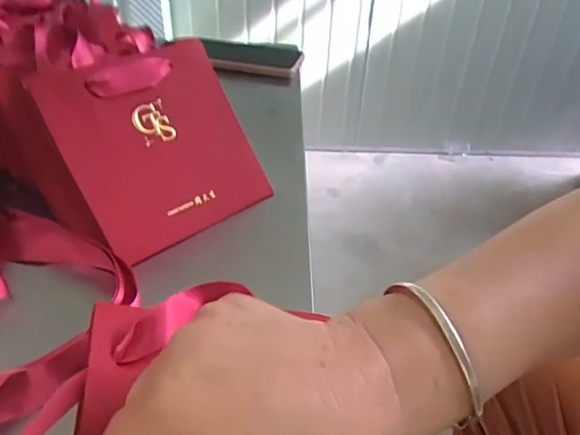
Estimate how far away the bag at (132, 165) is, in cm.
36.5
